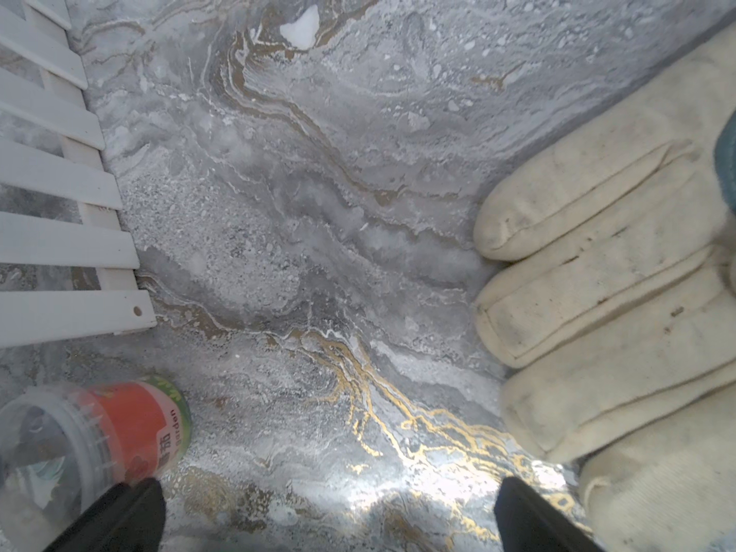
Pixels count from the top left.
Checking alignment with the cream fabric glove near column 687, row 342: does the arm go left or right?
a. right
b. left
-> a.
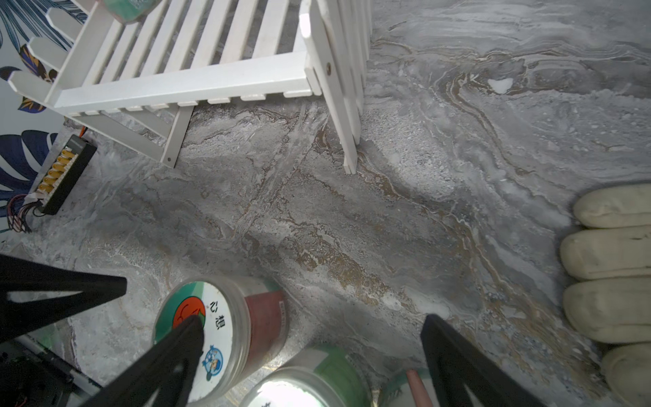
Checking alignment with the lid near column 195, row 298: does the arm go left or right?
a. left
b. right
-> a.
